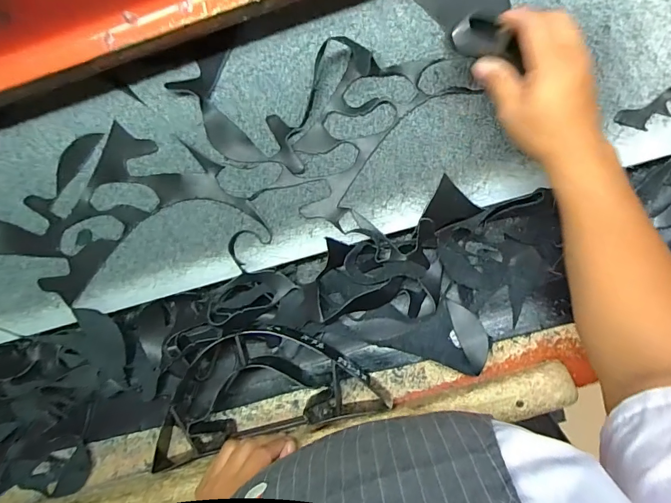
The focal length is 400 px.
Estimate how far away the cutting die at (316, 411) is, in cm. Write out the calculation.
Edge pixels: (151, 468), (393, 401)
Actual size ≈ 28.2 cm
Size in pixels = √((393 − 151)² + (468 − 401)²) = 251 px
Distance from the camera = focal length × actual size / size in pixels = 400 × 28.2 / 251 = 44.9 cm
